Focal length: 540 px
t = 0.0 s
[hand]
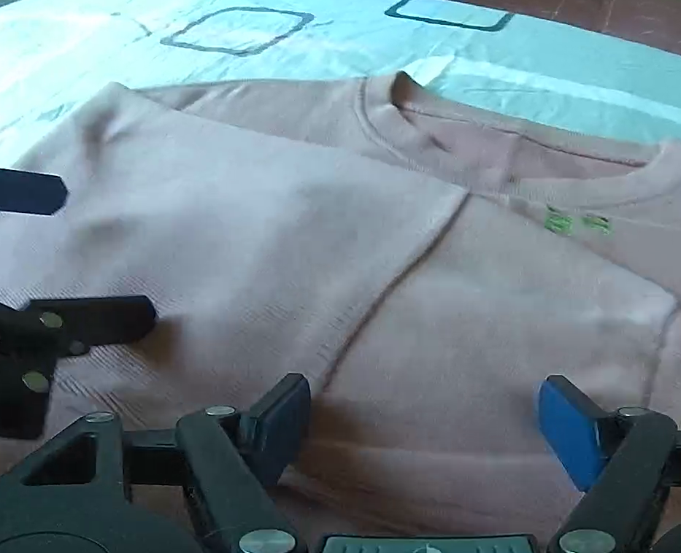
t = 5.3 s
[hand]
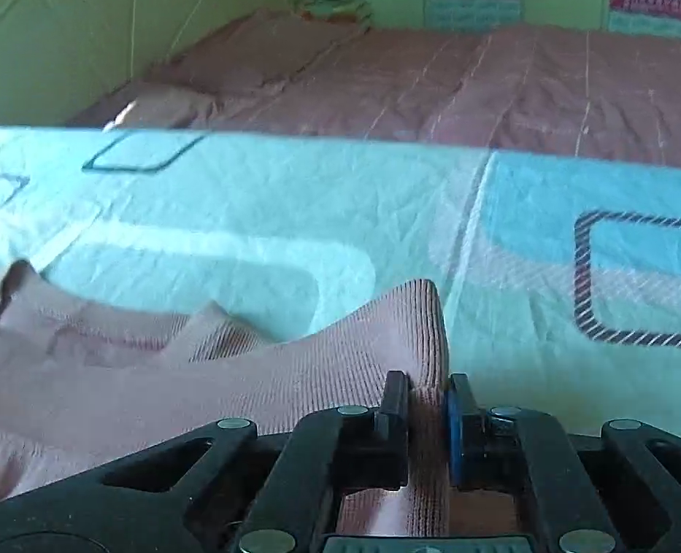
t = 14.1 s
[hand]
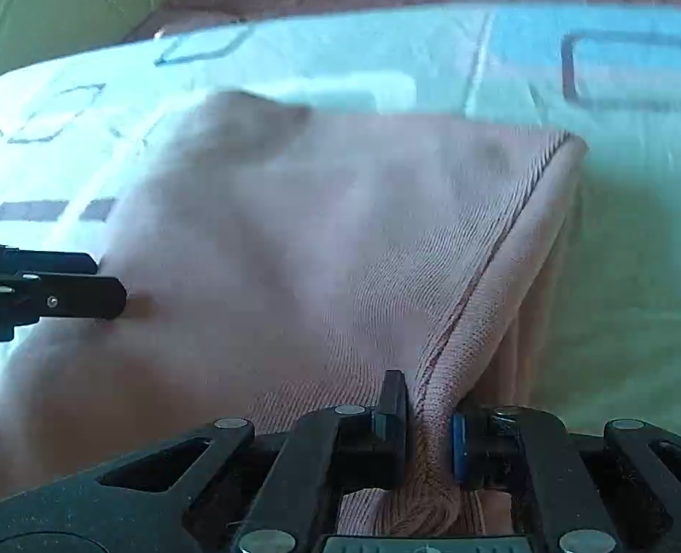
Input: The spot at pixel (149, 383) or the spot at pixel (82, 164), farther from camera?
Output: the spot at pixel (82, 164)
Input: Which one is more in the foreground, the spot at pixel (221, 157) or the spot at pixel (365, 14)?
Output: the spot at pixel (221, 157)
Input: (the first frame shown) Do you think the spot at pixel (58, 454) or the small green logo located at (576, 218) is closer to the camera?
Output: the spot at pixel (58, 454)
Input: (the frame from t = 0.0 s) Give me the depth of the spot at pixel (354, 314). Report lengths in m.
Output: approx. 0.192 m
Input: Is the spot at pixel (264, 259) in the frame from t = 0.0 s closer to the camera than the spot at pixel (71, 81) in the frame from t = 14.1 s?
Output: yes
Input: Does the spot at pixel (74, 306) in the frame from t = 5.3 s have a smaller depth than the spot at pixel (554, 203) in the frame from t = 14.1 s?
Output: no
